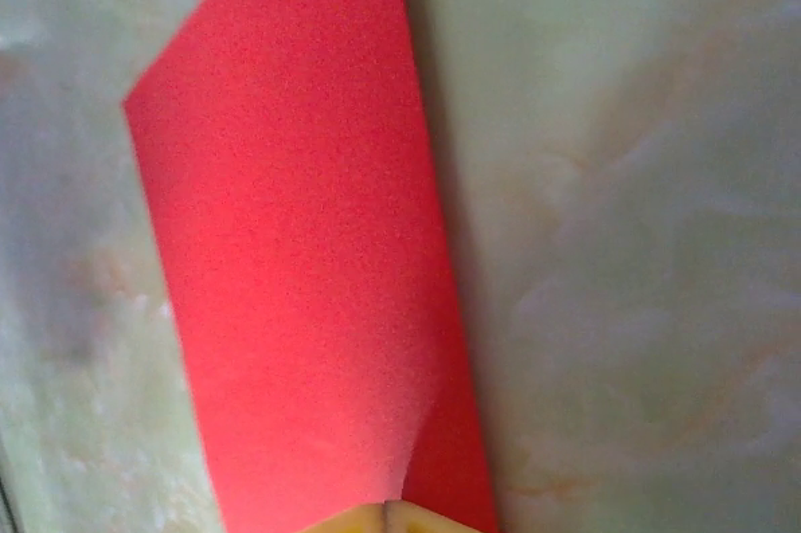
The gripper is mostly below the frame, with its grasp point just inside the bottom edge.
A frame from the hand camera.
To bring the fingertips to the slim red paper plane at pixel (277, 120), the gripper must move 0.020 m to the left, 0.066 m up and 0.035 m forward.
